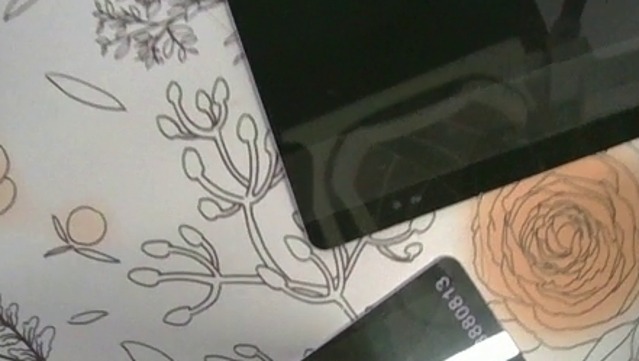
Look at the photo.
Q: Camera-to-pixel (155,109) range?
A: 0.111 metres
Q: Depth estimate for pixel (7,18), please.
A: 0.108 metres
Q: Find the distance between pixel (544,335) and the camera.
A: 0.119 metres
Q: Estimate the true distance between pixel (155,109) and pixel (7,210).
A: 0.031 metres
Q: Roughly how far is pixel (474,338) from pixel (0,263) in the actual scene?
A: 0.086 metres
